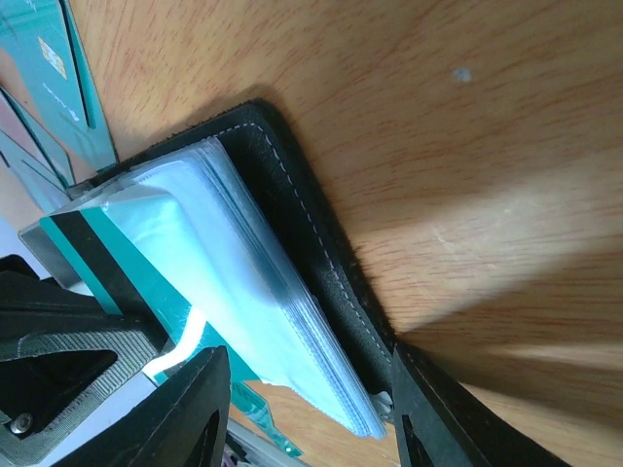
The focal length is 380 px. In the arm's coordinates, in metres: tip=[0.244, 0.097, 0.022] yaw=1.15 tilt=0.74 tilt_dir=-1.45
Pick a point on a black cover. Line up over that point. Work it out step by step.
Black cover: pixel (256, 136)
Going straight down, the gripper lands at: (320, 355)
Offset right in the image ≈ -0.021 m
Offset up in the image ≈ 0.052 m
Image right, in the arm's axes = (cos(yaw), sin(yaw)) = (cos(1.15), sin(1.15)) = (0.408, 0.913)
Image up, in the arm's axes = (-sin(yaw), cos(yaw)) = (-0.913, 0.408)
Move = offset right × image right + offset up × image up = -0.021 × (0.408, 0.913) + 0.052 × (-0.913, 0.408) = (-0.056, 0.002) m
New position = tip + move = (0.244, 0.097) + (-0.056, 0.002) = (0.188, 0.099) m
Length of the move = √((-0.056)² + 0.002²) = 0.056 m
Lined up before moving (within 0.02 m)? 0.056 ≥ 0.02, so no
